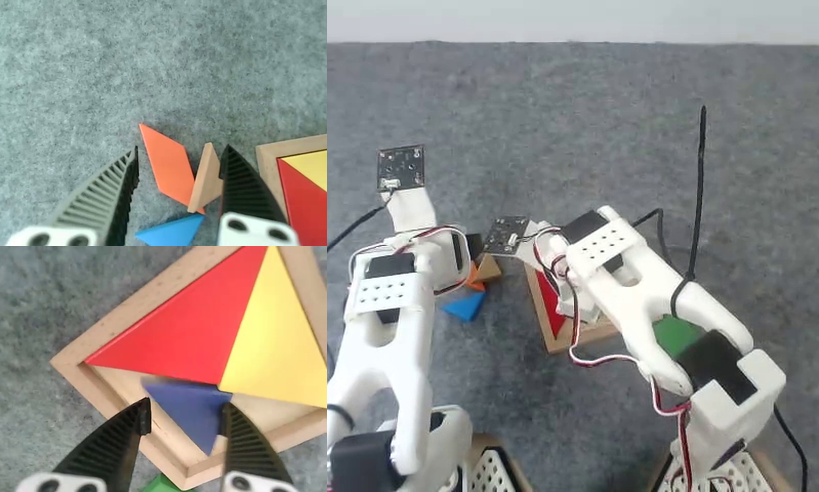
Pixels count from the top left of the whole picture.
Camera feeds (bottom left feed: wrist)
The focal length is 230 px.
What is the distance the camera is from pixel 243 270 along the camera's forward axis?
3.77 inches

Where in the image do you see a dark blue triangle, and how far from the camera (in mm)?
(197, 415), 134 mm

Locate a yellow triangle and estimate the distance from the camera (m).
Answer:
(276,343), 0.112 m

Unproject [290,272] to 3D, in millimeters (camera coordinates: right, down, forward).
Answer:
(51, -40, 97)

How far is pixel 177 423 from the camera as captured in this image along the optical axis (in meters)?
0.138

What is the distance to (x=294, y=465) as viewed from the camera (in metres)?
0.153

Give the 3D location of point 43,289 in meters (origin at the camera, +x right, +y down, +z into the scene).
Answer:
(-0.057, -0.036, 0.106)

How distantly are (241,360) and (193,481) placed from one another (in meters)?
0.097

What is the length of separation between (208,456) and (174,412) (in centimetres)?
4.5

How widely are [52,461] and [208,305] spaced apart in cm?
14.7

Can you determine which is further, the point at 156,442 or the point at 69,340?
the point at 156,442

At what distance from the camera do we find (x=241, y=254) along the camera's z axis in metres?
0.093

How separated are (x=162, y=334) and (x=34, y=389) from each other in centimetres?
8.2

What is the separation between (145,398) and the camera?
12.4 cm

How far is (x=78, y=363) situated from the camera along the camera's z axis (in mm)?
117

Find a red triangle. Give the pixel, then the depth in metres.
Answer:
(189, 338), 0.110 metres

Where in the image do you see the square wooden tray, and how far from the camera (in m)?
(92, 385), 0.123 m

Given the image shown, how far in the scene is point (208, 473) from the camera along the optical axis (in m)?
0.158

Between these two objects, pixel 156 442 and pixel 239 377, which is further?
pixel 156 442

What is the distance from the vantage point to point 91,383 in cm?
12.2

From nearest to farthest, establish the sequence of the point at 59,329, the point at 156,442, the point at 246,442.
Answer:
the point at 246,442, the point at 59,329, the point at 156,442
